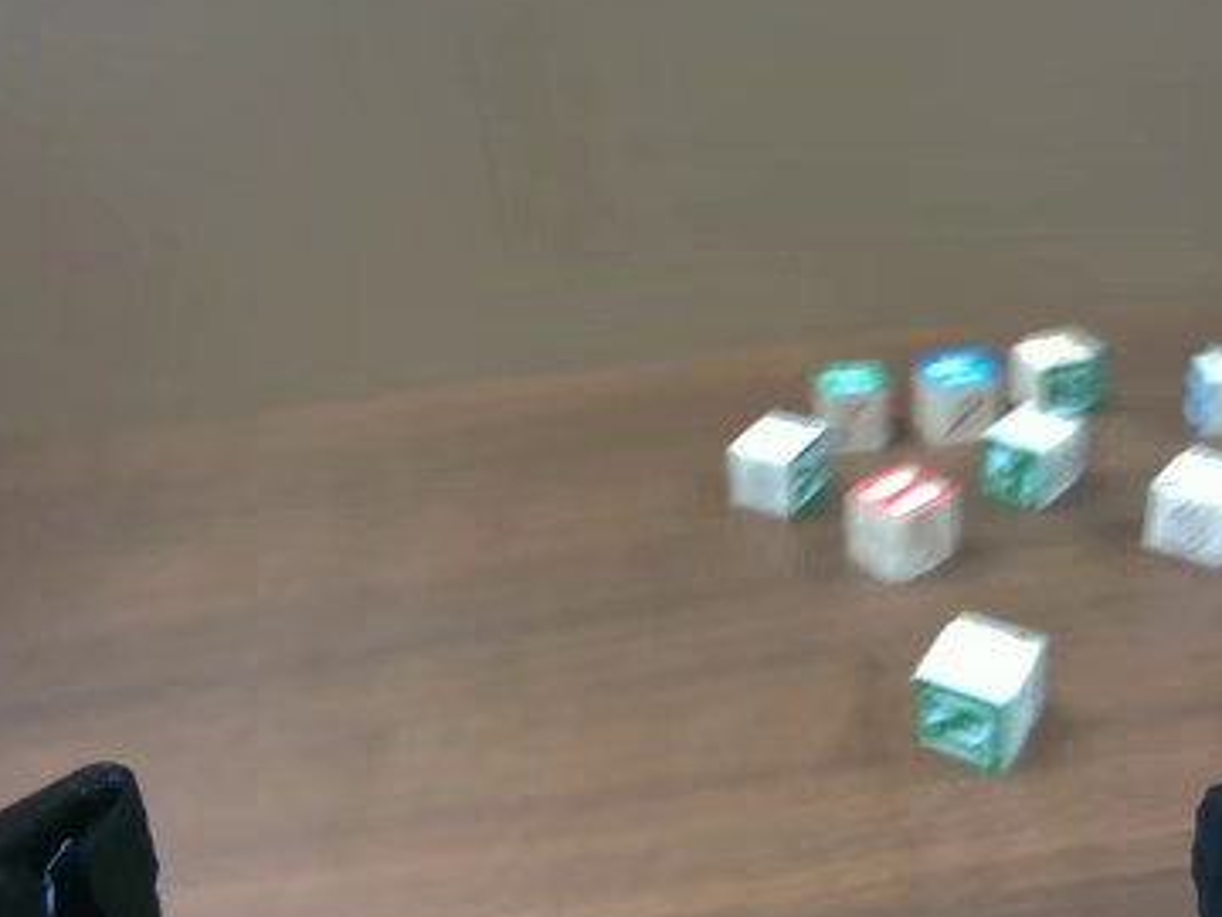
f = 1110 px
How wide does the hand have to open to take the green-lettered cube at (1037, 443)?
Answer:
around 0.042 meters
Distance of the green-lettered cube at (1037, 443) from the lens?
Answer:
around 0.452 meters
